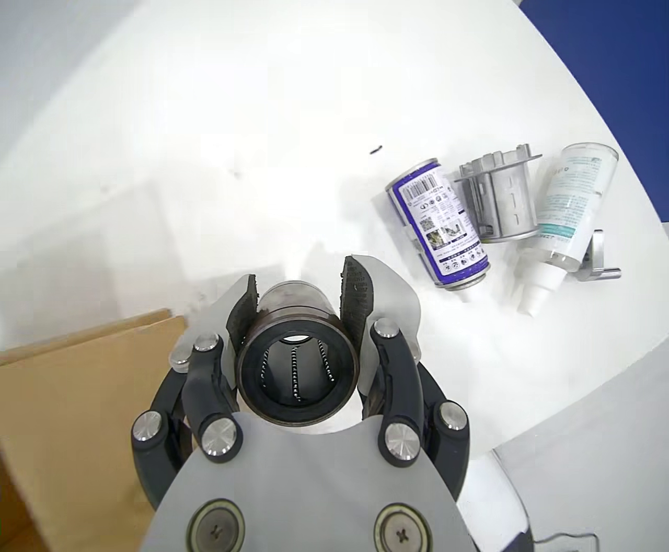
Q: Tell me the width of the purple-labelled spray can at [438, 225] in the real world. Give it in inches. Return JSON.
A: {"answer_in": 1.8}
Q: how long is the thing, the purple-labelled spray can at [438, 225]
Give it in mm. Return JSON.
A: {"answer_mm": 97}
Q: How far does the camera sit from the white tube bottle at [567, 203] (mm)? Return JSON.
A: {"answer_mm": 172}
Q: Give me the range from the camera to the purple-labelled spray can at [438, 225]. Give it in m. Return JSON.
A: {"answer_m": 0.179}
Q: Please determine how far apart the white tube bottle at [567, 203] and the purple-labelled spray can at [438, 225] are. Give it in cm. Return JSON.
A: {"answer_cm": 10.2}
